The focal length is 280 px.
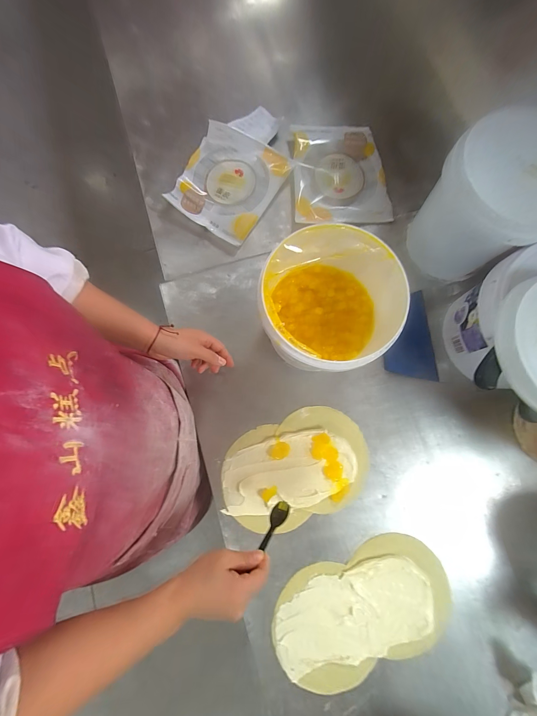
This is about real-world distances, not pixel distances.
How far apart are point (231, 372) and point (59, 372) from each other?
31.9 cm

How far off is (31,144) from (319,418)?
6.046 ft

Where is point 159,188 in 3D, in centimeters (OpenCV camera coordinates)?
(-22.7, -35.2, 57.2)

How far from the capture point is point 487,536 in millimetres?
474

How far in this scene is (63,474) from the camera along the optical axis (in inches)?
8.17

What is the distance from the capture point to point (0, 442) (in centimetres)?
17.1

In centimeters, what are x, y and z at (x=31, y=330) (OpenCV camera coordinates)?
(-17.9, -2.1, 20.9)

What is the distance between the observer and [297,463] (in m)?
0.49

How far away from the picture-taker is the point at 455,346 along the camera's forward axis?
1.622ft

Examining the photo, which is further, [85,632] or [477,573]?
[477,573]

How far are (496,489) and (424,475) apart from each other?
0.405 ft

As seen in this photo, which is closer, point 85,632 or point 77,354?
point 77,354

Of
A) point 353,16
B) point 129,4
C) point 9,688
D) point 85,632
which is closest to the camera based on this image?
point 9,688

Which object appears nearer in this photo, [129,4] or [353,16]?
[353,16]

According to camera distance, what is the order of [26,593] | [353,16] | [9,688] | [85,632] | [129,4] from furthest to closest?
1. [129,4]
2. [353,16]
3. [85,632]
4. [9,688]
5. [26,593]

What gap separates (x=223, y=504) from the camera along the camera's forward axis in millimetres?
483

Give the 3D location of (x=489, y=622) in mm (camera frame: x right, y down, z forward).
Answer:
(358, 429, 446)

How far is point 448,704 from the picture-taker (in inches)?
16.58

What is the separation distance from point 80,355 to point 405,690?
2.198 feet

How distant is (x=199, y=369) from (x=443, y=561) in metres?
0.52

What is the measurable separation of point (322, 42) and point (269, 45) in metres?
0.12

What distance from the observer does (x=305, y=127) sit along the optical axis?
21.79 inches

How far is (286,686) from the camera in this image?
0.44m
